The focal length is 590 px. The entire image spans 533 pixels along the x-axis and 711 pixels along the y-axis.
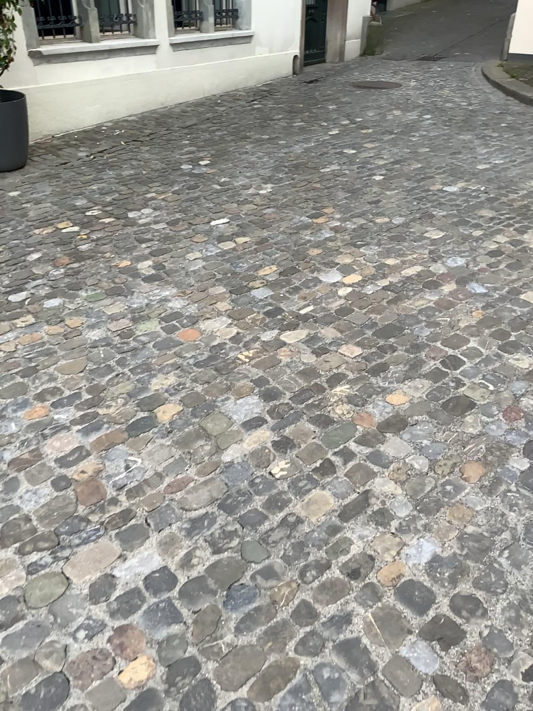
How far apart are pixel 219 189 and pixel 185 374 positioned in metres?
2.39

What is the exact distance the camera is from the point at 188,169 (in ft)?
15.9

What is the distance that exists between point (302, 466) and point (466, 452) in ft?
1.87

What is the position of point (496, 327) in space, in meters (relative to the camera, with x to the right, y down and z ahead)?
(1.07, -0.09, 2.71)

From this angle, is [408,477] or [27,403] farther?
[27,403]

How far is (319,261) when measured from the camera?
10.9 ft

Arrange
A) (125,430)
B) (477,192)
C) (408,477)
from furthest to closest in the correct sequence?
1. (477,192)
2. (125,430)
3. (408,477)

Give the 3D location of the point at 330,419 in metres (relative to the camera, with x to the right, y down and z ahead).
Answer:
(0.24, 0.27, 2.18)

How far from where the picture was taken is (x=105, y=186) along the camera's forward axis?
4.50 metres

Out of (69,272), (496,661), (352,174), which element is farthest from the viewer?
(352,174)

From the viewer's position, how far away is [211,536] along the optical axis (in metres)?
1.74

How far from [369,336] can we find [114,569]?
1.50m

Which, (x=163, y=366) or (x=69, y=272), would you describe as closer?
(x=163, y=366)

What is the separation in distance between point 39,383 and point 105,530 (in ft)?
2.82

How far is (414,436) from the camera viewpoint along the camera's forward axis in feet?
6.88

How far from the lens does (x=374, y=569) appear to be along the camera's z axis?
1.64 m

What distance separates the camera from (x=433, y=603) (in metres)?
1.55

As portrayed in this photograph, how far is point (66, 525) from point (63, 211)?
2.81 meters

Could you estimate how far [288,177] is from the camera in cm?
462

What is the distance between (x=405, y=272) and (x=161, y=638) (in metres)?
2.31

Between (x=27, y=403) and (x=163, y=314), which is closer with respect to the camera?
(x=27, y=403)

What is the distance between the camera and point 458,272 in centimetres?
320

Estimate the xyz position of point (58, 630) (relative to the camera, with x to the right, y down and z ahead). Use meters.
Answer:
(-0.53, 0.72, 1.50)
